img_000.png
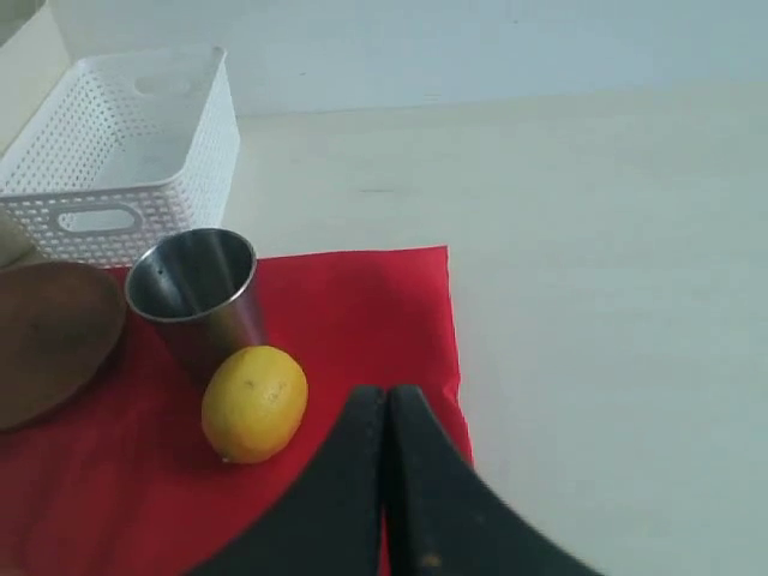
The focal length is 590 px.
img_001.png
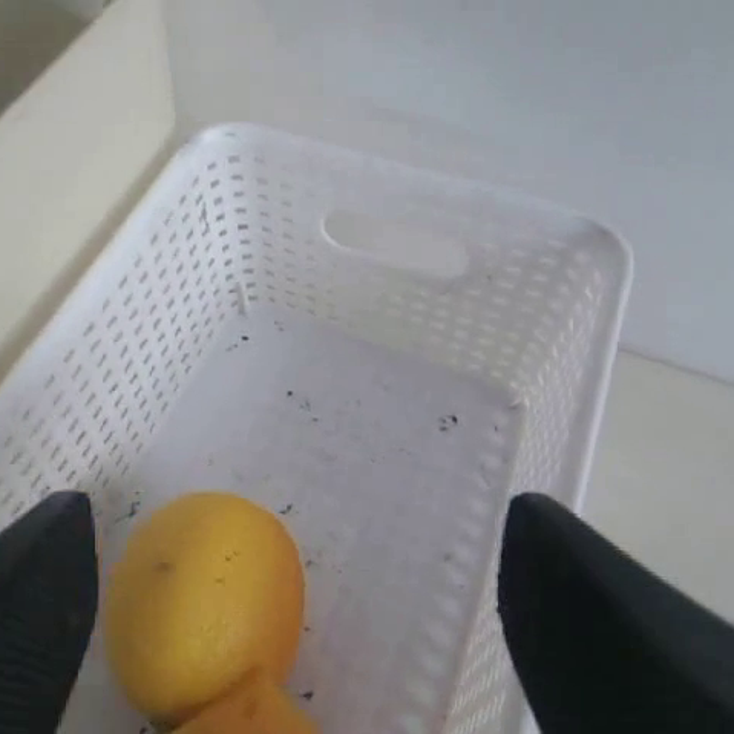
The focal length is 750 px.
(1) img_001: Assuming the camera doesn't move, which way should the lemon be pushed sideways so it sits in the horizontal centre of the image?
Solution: Right
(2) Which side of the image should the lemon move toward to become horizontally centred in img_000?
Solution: Right
